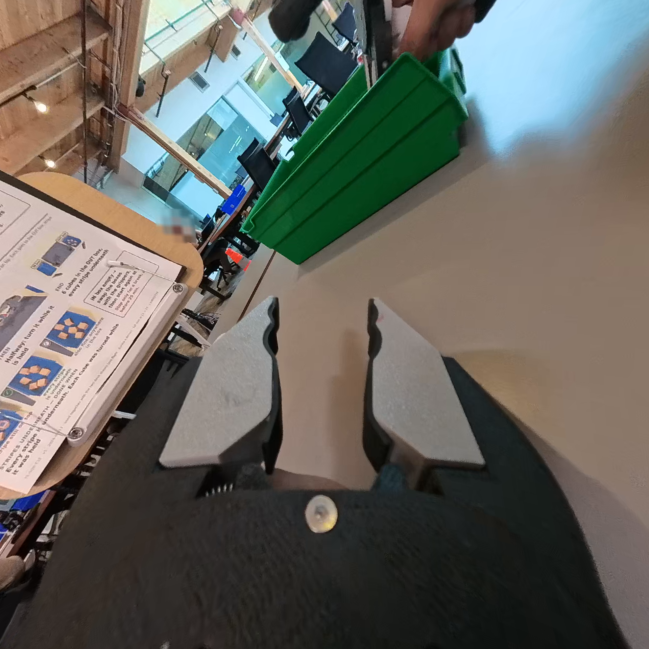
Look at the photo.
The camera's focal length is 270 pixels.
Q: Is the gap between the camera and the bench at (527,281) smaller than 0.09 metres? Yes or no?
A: no
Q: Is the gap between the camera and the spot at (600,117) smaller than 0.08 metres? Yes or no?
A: no
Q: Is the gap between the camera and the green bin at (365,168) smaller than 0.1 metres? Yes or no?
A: no
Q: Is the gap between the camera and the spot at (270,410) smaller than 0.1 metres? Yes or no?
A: yes
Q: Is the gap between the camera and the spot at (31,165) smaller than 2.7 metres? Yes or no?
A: no
